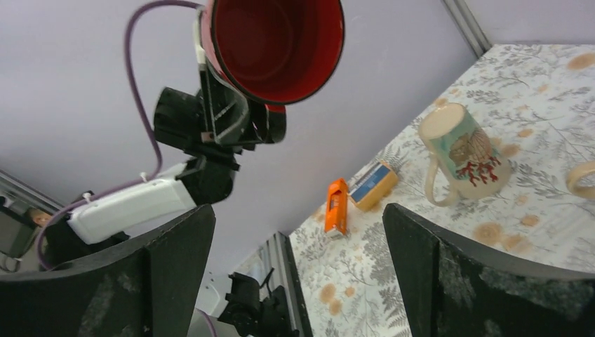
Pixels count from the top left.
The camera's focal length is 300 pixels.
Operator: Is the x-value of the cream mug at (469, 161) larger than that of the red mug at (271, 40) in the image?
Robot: yes
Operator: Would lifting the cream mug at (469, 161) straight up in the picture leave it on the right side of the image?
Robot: yes
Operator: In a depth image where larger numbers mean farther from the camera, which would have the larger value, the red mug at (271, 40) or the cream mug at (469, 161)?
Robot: the cream mug
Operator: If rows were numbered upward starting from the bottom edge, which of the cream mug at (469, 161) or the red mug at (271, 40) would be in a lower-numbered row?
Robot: the cream mug
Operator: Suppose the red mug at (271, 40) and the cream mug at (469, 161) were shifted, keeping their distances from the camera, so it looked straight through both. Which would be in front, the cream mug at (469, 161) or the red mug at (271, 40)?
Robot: the red mug
